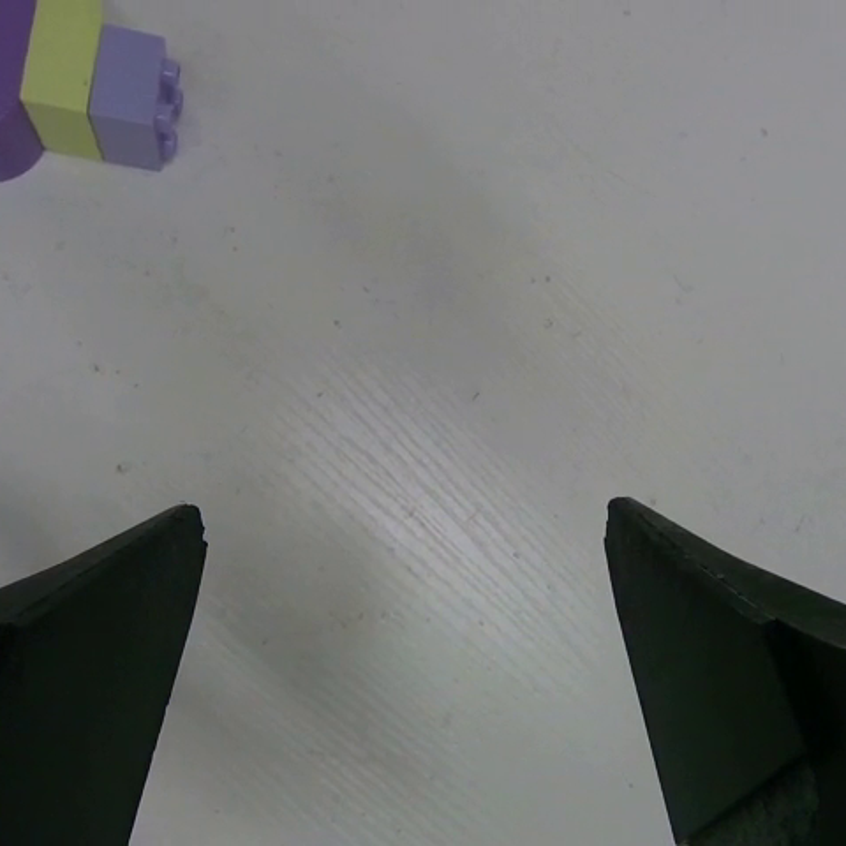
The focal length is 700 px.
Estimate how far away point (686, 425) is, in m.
0.296
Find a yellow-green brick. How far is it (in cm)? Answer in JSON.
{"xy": [66, 25], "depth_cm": 21.5}
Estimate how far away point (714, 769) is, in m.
0.093
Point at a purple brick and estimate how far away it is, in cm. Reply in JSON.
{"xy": [136, 96], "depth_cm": 21.9}
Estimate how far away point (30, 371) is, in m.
0.229
